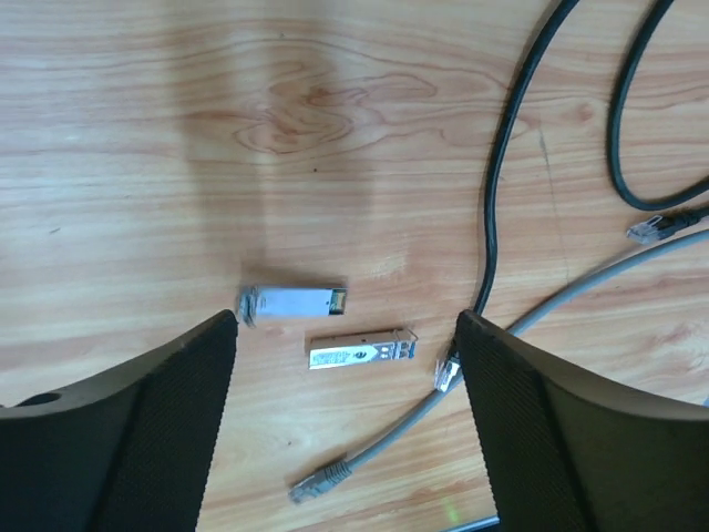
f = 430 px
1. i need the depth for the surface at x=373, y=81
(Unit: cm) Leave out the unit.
16.5
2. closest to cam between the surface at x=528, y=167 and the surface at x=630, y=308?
surface at x=528, y=167
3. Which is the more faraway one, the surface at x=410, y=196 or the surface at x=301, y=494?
surface at x=301, y=494
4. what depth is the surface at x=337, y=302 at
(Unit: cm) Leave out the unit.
20.8
